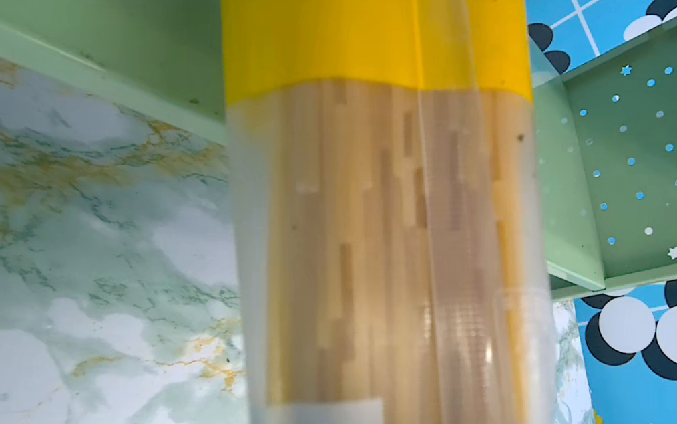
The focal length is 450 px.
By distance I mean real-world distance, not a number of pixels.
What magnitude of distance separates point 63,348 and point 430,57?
19.4 cm

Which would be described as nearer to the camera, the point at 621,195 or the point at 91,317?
the point at 91,317

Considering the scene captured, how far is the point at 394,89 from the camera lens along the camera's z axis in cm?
6.7

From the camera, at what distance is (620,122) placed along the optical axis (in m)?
0.37

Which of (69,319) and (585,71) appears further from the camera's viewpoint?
(585,71)

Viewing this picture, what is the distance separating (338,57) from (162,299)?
7.64 inches

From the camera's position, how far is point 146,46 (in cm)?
11.8

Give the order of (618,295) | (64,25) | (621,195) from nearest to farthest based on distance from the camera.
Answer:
(64,25) → (621,195) → (618,295)

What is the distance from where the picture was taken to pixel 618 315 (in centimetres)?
61.7

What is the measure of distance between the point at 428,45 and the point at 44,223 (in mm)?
196

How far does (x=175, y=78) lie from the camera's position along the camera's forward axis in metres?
0.12

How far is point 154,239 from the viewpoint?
0.780 feet

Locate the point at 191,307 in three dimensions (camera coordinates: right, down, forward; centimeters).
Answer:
(-7.1, 4.5, 23.9)

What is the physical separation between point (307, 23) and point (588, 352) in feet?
2.38

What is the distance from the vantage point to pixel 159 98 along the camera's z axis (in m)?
0.12

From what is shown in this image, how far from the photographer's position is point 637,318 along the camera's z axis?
23.54 inches

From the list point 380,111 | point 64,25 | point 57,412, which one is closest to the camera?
point 380,111

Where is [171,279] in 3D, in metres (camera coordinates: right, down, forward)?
(-0.080, 0.031, 0.237)

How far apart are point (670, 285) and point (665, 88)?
1.198 feet

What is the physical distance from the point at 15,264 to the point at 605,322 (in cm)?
70.0

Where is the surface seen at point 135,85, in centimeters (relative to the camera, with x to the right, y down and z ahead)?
(-4.6, -2.7, 11.4)

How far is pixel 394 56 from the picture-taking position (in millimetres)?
69
